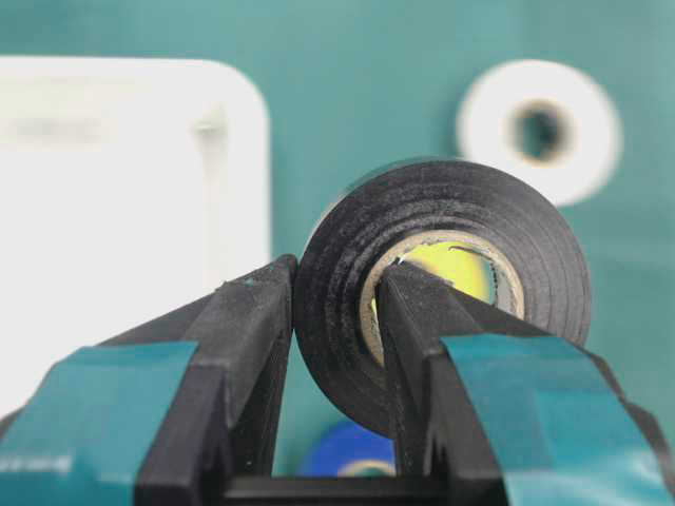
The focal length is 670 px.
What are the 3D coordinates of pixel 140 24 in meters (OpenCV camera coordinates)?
(-0.108, -0.129, 0.386)

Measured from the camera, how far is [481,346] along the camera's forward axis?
0.091 metres

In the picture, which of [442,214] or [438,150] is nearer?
[442,214]

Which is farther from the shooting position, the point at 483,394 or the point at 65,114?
the point at 65,114

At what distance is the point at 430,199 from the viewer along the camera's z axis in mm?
143

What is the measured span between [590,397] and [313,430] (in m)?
0.313

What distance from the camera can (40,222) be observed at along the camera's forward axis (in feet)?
1.255

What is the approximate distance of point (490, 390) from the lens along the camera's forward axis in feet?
0.277

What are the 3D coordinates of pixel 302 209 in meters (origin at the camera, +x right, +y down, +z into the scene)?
(-0.015, -0.022, 0.382)

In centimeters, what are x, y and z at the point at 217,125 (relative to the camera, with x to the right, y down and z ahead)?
(-6.3, -6.9, 38.2)

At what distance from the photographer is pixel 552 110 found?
36.4 cm

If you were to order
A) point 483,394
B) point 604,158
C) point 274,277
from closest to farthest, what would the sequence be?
point 483,394 → point 274,277 → point 604,158

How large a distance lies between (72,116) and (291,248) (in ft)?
0.479

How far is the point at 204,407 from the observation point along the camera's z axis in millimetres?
83

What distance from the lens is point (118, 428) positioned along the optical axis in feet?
0.252

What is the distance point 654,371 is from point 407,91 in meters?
0.211

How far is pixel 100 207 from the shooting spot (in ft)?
1.254

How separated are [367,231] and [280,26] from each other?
0.273 m

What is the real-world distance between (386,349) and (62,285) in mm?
289

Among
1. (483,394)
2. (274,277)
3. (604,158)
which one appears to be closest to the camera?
(483,394)

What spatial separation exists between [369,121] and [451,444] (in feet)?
1.057

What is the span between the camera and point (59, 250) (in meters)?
0.382
